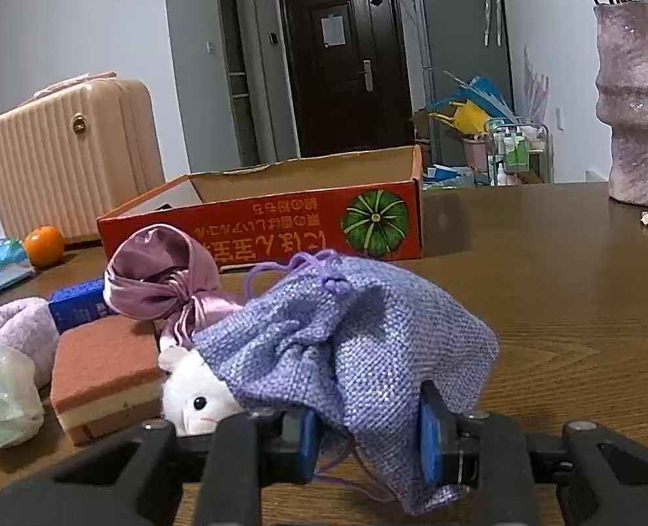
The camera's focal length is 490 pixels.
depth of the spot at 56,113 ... 24.3 in.
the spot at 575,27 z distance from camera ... 52.0 in.
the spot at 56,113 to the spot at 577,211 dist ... 27.9 in.
